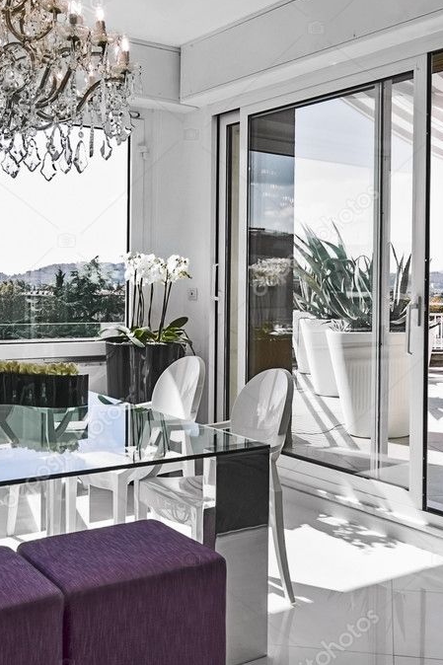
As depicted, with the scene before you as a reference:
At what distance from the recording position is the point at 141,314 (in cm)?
542

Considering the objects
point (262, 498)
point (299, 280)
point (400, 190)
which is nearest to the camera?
point (262, 498)

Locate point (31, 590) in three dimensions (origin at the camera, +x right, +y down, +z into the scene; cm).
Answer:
(-48, 65, 202)

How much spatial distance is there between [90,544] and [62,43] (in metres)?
1.80

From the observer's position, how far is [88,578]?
2.11 meters

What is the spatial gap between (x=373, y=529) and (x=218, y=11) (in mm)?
3003

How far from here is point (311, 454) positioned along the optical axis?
14.8 ft

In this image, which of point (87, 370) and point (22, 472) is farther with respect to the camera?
point (87, 370)

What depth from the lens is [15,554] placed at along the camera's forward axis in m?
2.27

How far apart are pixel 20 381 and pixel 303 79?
8.06 feet

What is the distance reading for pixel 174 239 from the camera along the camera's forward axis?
5.53 m

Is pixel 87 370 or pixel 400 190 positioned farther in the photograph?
pixel 87 370

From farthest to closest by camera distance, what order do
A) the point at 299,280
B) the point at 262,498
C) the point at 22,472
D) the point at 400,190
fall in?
the point at 299,280, the point at 400,190, the point at 262,498, the point at 22,472

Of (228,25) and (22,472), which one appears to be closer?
(22,472)

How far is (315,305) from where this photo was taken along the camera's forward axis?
14.8ft

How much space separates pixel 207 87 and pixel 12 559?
11.5 ft

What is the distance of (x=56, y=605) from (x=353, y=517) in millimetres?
2382

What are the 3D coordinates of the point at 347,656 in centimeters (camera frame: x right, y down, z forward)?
(43, 109, 266)

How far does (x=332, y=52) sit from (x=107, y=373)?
7.98 feet

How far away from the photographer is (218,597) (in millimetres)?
2298

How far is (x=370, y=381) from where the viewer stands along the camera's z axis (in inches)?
162

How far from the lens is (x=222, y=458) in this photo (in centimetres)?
251

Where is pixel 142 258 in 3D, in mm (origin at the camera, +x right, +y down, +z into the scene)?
(-500, -469, 4938)
